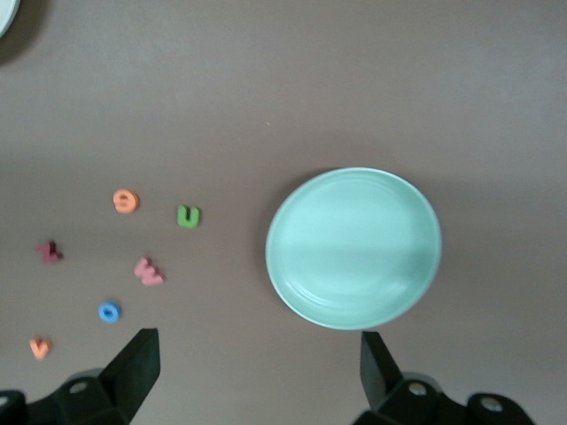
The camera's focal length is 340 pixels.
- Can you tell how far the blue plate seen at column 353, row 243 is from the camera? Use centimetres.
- 41.1 centimetres
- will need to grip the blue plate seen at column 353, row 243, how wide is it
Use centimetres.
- 19.9 centimetres
